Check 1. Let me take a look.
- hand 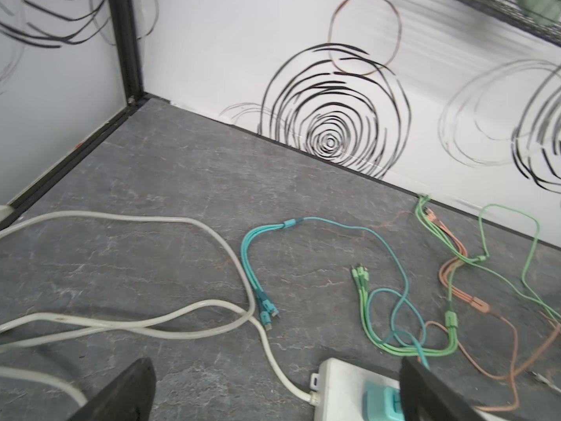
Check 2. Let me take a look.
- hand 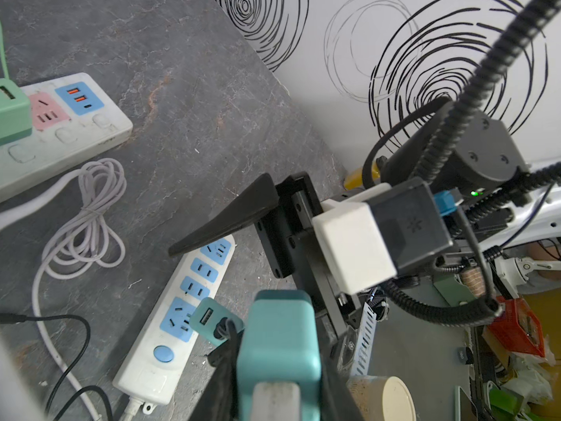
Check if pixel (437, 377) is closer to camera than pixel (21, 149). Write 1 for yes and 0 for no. 0
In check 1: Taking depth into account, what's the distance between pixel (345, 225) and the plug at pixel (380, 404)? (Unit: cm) 27.2
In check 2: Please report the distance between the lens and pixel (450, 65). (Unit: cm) 54.7
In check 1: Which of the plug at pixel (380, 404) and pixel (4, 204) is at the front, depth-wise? plug at pixel (380, 404)
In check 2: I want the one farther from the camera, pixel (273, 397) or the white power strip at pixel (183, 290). white power strip at pixel (183, 290)
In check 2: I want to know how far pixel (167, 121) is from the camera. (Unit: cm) 39.6
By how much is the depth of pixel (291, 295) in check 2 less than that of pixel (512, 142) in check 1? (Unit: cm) 41.5
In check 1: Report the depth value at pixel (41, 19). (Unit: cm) 35.9
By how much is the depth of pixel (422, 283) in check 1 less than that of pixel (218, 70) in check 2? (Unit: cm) 8.3
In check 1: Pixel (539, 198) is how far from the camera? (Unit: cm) 58.1
